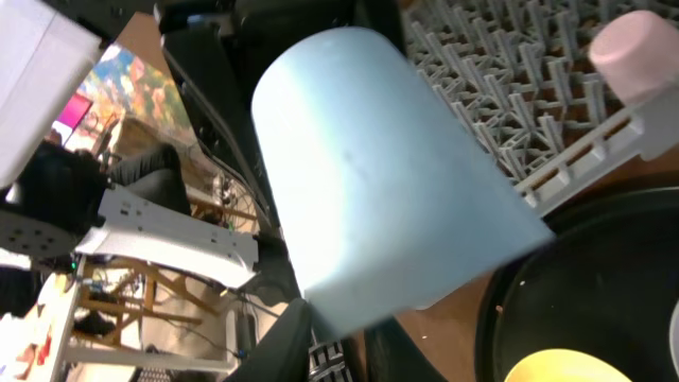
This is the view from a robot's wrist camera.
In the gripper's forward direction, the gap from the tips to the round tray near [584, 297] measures 21.0 cm.
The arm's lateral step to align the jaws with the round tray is 26.0 cm right.
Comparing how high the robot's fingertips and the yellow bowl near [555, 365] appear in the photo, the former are higher.
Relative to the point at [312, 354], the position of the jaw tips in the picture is higher.
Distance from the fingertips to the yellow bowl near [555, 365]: 33.8 cm.
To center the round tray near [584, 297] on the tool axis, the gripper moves 26.0 cm right and 18.1 cm down.
